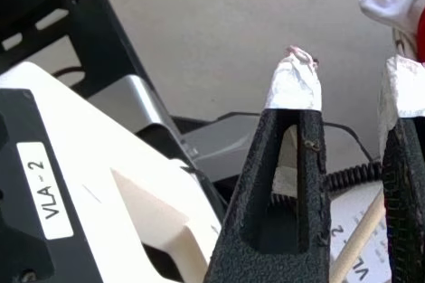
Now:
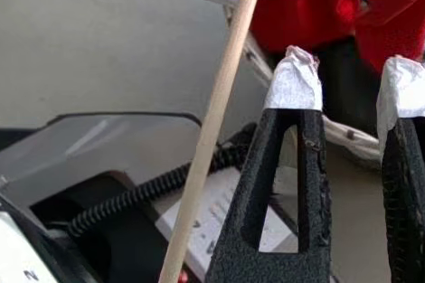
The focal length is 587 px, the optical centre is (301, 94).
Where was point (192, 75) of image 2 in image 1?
[348, 95]
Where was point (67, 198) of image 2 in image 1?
[228, 186]
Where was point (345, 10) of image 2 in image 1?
out of view
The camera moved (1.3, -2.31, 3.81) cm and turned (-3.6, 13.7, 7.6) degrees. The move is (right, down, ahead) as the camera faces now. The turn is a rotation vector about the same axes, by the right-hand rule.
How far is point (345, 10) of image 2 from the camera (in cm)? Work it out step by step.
In image 1: out of view, so can't triangulate
Depth by eye ≈ 56.1 cm
